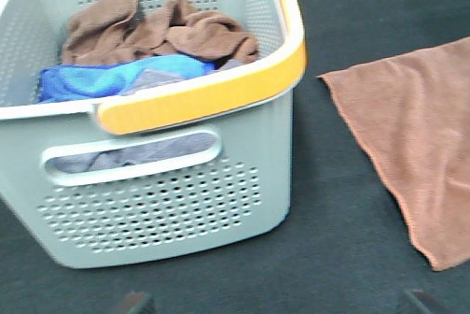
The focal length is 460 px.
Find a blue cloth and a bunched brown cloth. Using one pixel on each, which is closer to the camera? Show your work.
Blue cloth: pixel (117, 75), depth ≈ 50.0 cm
Bunched brown cloth: pixel (153, 32), depth ≈ 58.7 cm
Compare the depths: 50.0 < 58.7
Closer: blue cloth
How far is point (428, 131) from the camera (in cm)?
52.6
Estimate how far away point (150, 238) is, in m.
0.395
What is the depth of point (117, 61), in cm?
55.4
